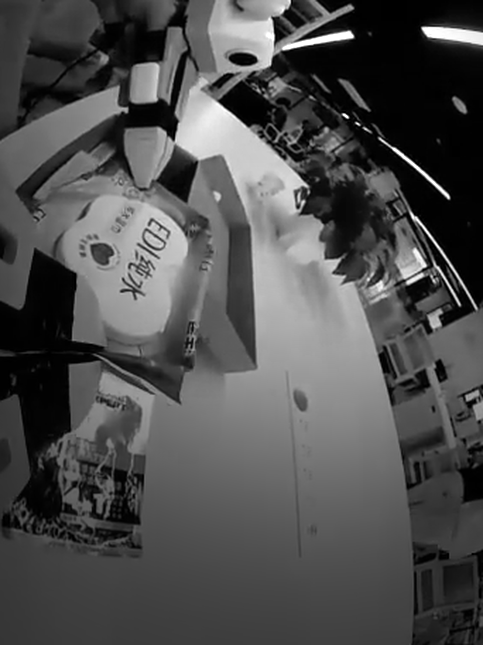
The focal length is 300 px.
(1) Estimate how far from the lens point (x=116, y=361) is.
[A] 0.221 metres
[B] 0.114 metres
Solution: [B]
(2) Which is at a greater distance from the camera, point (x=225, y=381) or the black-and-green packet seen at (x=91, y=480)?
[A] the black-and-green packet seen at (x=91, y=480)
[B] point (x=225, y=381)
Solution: [B]
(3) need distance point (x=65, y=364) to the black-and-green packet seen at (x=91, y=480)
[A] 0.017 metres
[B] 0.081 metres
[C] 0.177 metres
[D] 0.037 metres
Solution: [C]
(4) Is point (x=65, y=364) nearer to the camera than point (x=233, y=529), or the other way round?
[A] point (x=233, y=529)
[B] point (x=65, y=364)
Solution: [B]
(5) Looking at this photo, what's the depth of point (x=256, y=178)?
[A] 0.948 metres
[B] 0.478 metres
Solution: [A]
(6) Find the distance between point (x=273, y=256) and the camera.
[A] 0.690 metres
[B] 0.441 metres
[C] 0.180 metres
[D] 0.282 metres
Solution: [A]
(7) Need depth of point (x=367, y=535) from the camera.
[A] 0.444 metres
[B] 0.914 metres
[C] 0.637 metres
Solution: [A]
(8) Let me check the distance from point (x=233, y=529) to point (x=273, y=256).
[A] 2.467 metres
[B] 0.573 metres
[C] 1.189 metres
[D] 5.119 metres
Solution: [B]
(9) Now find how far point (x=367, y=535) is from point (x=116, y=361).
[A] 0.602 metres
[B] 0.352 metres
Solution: [A]
